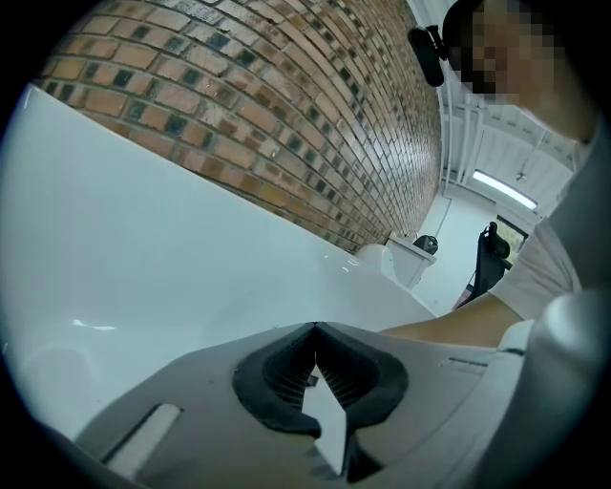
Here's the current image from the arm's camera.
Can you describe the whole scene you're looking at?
I see a smooth, glossy white surface next to a wall of brown and tan bricks with some dark ones. A person in a light short-sleeved top is on the right, with their face blurred out. My gripper is at the bottom, and a lit ceiling is in the background.
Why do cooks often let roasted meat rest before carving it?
Resting helps the meat hold on to more of its juices when it is cut.
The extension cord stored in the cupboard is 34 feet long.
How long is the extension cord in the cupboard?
The extension cord is 34 feet long.
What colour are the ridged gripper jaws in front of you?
Black.
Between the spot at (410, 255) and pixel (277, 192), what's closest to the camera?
pixel (277, 192)
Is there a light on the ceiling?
Yes, a long bright light is on the ceiling.
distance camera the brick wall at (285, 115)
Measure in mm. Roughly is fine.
327
